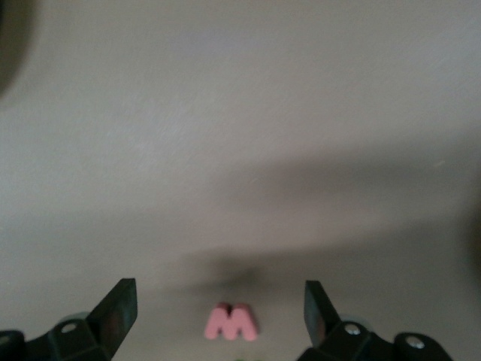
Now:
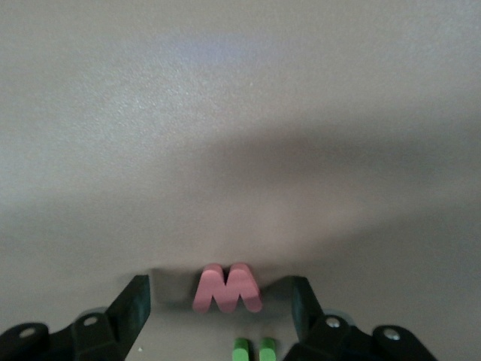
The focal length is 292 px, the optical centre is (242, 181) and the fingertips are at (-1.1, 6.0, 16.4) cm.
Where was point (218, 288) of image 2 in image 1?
[223, 322]
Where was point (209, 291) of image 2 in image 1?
[216, 323]
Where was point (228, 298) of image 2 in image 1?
[231, 329]
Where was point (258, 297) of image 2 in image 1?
[254, 329]
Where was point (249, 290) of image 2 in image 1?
[247, 324]
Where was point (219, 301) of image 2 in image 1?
[223, 331]
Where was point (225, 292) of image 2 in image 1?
[228, 325]
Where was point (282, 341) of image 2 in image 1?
out of view
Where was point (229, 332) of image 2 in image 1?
[229, 355]
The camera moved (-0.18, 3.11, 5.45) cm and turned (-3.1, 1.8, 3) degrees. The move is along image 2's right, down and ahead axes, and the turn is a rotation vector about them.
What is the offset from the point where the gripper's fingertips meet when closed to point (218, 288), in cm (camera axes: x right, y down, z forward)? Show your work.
Same point in image 1: (223, 322)
Lens distortion: small
With the camera's turn undone = (223, 322) rotated by (3.1, -1.8, -3) degrees = (221, 304)
Disparity in y = 304 - 288 = 16 px
Pixels from centre = 304 - 181 = 123 px
Depth = (focal length · move down - pixels from centre · move ahead) / disparity = (292 · 3.11 - 123 · 5.45) / 16 = (908.12 - 670.35) / 16 = 237.77 / 16 = 14.9 cm
Right of the camera = (x - centre x) · depth / focal length = (218 - 242) · 14.9 / 292 = -1.2 cm
Down from the camera = (y - centre y) · depth / focal length = (288 - 181) · 14.9 / 292 = 5.5 cm
From the fingertips = (right, down, depth) - fingertips = (-1.2, 5.5, 14.9) - (-1.1, 6.0, 16.4) = (-0.1, -0.5, -1.5) cm
Would closing now pinch that exact spot? yes
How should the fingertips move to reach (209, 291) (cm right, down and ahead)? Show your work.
Same point in image 1: (216, 323)
Lens distortion: small
With the camera's turn undone = (216, 323) rotated by (3.1, -1.8, -3) degrees = (214, 306)
Disparity in y = 306 - 291 = 15 px
Pixels from centre = 306 - 181 = 125 px
Depth = (focal length · move down - pixels from centre · move ahead) / disparity = (292 · 3.11 - 125 · 5.45) / 15 = (908.12 - 681.25) / 15 = 226.87 / 15 = 15.1 cm
Right of the camera = (x - centre x) · depth / focal length = (209 - 242) · 15.1 / 292 = -1.7 cm
Down from the camera = (y - centre y) · depth / focal length = (291 - 181) · 15.1 / 292 = 5.7 cm
From the fingertips = (right, down, depth) - fingertips = (-1.7, 5.7, 15.1) - (-1.1, 6.0, 16.4) = (-0.6, -0.3, -1.3) cm
Would closing now pinch that exact spot? yes
